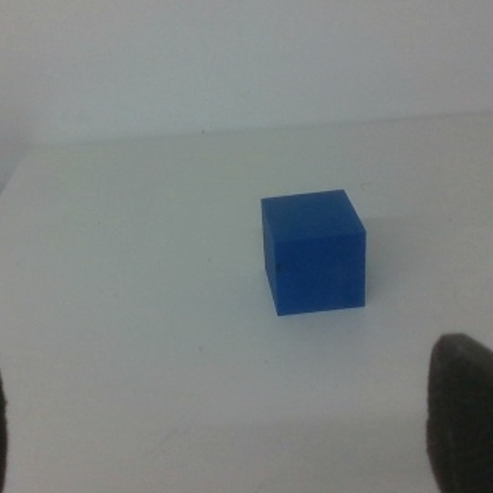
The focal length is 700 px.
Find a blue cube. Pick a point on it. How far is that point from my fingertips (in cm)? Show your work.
Where the fingertips would meet: pixel (229, 386), depth ≈ 11.9 cm
Blue cube: pixel (311, 224), depth ≈ 38.3 cm
Ahead = object depth - fingertip depth = 38.3 - 11.9 = 26.4 cm
Right of the fingertips ≈ 5.3 cm
Down from the fingertips ≈ -2.6 cm
Distance = sqrt(ahead^2 + right^2 + down^2) = sqrt(26.4^2 + 5.3^2 + (-2.6)^2) = 27.1 cm
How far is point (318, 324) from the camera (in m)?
0.39
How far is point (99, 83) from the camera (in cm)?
63.0
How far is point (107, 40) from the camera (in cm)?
60.9
